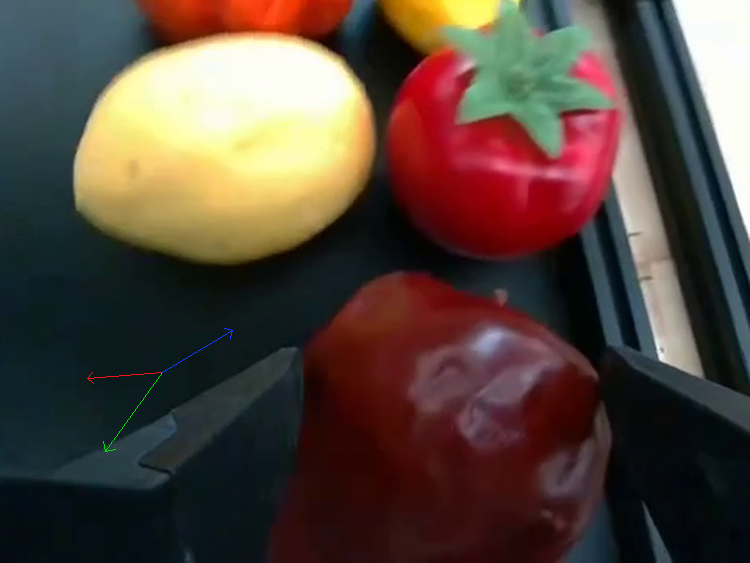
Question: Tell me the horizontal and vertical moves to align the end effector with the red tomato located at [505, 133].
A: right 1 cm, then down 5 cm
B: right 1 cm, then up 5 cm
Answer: B: right 1 cm, then up 5 cm

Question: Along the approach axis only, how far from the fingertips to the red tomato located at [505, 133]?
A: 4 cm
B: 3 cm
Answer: A: 4 cm

